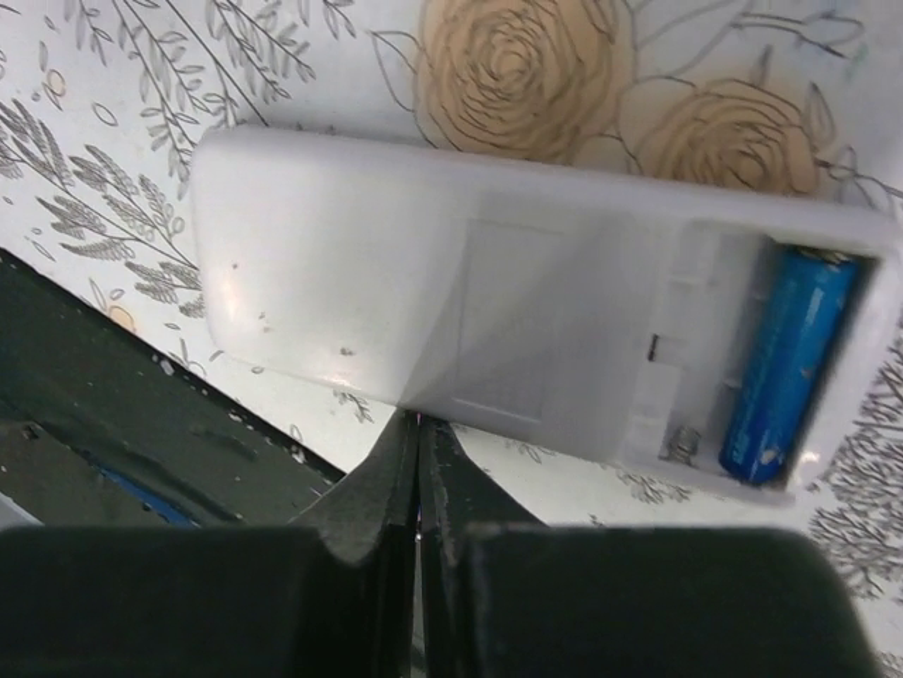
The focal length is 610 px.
### how wide is the white remote control, more than 8.2 cm? Return a boolean.
false

### How long is it, the white remote control? Answer in cm.
13.0

